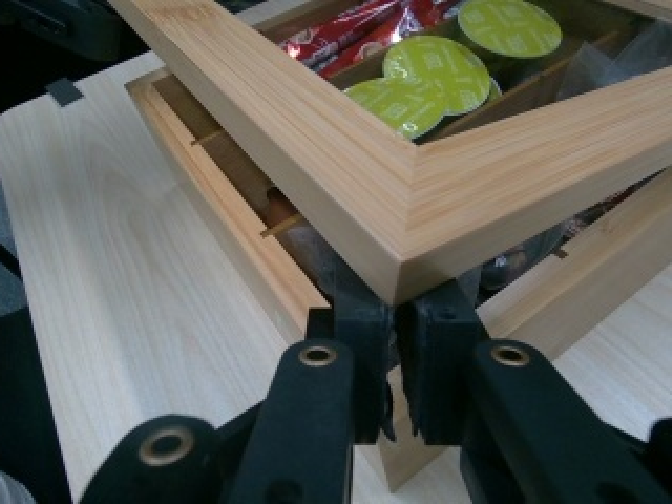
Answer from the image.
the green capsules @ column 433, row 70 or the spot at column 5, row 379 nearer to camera the green capsules @ column 433, row 70
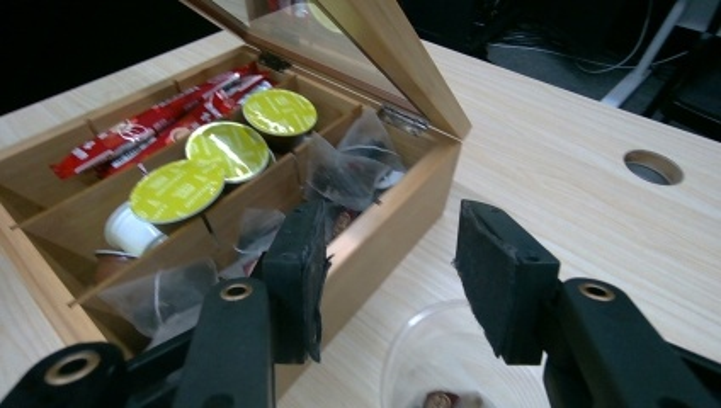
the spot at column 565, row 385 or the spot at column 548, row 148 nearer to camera the spot at column 565, row 385
